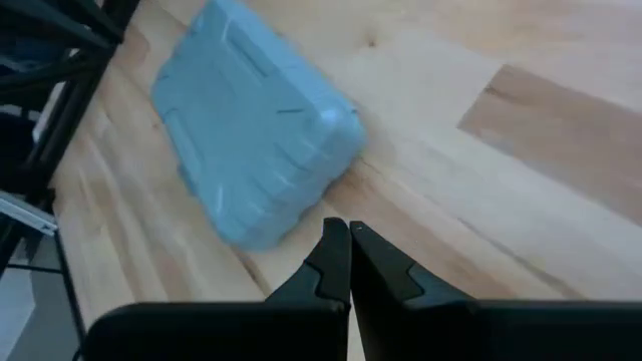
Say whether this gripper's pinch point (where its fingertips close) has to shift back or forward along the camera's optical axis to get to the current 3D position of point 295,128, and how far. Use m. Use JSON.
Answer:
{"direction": "forward", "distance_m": 0.082}

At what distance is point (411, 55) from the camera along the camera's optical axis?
21.7 centimetres

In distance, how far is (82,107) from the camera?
51.3 centimetres

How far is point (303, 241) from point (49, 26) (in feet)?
0.753

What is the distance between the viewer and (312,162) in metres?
0.187

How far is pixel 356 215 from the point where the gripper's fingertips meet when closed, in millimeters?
108

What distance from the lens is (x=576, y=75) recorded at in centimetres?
16.4

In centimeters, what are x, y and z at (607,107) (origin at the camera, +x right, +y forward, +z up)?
(13.6, 15.5, 3.5)

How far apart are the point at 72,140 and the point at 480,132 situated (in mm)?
600

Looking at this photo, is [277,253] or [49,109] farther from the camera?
[49,109]

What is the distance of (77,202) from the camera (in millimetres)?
465

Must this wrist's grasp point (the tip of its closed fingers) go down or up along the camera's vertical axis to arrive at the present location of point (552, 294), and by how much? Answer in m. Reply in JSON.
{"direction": "down", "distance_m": 0.034}

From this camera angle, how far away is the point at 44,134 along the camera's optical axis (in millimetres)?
537

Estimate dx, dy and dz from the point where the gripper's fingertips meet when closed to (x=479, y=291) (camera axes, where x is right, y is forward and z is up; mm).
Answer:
(71, 60, -38)

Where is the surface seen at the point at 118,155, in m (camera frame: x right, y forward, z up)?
(-0.264, 0.422, 0.034)

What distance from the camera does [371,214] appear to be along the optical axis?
211mm

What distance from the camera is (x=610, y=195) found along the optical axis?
0.485 ft

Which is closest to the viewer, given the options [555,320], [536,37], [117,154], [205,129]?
[555,320]

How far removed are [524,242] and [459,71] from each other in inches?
4.11

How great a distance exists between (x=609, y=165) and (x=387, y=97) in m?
0.124

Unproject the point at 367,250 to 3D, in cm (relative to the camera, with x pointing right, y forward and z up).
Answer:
(1.1, 8.2, -1.7)

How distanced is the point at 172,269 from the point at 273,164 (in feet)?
0.618

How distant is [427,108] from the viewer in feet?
0.669

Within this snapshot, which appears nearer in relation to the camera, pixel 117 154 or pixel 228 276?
pixel 228 276

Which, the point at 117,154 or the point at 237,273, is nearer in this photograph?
the point at 237,273

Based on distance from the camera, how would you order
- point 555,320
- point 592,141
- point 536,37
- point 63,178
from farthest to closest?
point 63,178
point 536,37
point 592,141
point 555,320

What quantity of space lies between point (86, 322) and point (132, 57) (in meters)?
0.350
